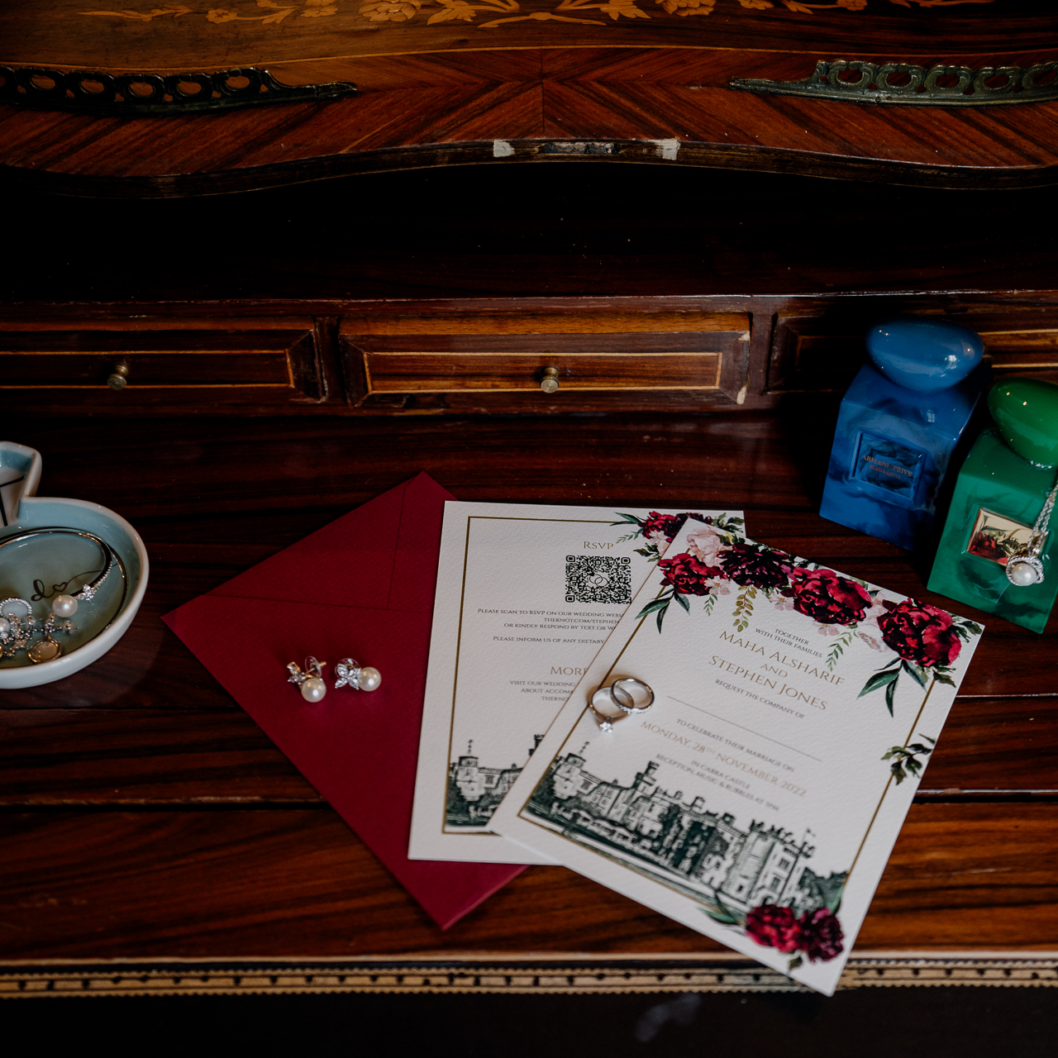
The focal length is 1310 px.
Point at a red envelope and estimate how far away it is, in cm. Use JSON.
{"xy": [360, 624], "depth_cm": 51.4}
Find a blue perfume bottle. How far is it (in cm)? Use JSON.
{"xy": [902, 429], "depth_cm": 50.2}
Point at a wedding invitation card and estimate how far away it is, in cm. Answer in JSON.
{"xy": [748, 745], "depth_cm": 47.5}
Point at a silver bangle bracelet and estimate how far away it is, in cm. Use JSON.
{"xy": [22, 612], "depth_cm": 50.3}
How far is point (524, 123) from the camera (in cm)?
48.6
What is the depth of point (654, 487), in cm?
56.1
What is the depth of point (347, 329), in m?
0.551
